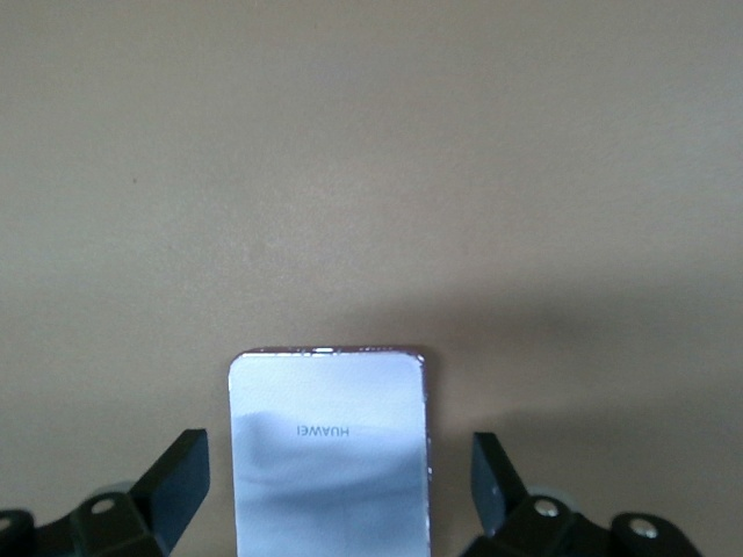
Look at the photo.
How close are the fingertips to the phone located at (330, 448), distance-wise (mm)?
Looks like 7 millimetres.
